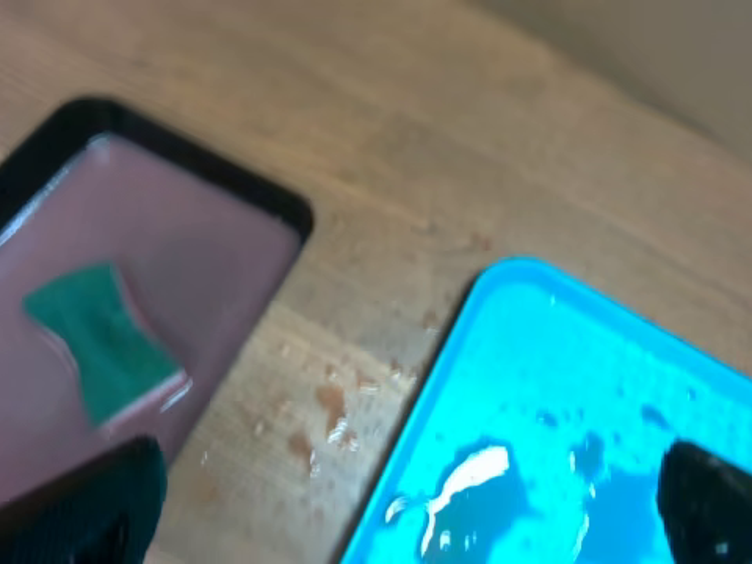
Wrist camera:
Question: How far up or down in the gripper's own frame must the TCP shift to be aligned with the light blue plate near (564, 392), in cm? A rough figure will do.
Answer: 16 cm down

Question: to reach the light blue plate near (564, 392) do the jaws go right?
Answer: yes

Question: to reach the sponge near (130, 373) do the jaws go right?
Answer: no

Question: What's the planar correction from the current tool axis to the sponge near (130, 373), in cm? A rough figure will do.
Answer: 16 cm left and 10 cm down

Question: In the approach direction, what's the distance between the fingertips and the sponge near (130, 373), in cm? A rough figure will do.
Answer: 17 cm

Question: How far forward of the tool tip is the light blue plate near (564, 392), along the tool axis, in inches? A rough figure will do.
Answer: 9 in

